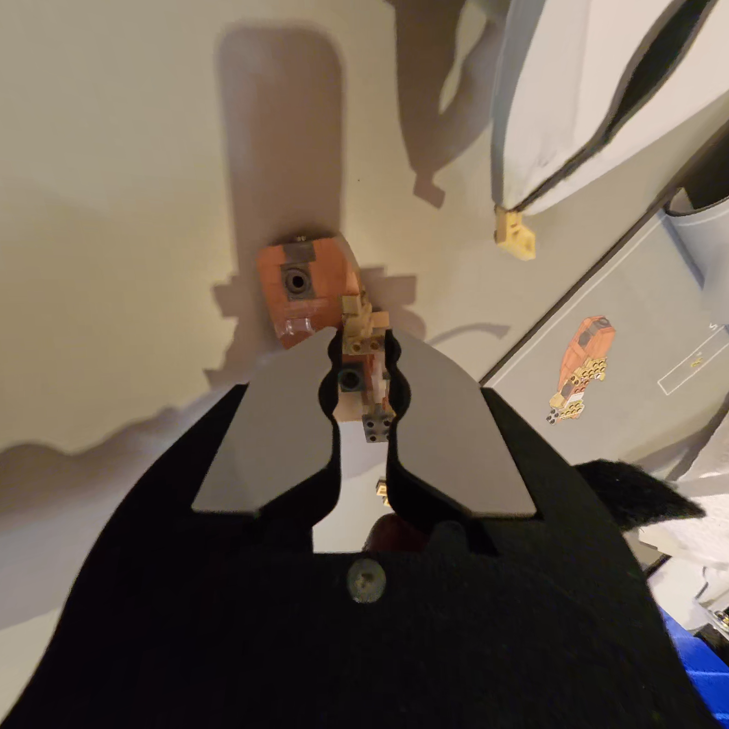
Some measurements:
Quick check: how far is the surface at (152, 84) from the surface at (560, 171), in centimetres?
14.8

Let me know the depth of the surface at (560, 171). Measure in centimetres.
7.5

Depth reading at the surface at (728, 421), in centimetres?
24.6

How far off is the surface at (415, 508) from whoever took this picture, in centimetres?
7.2

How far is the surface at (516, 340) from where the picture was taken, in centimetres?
19.7

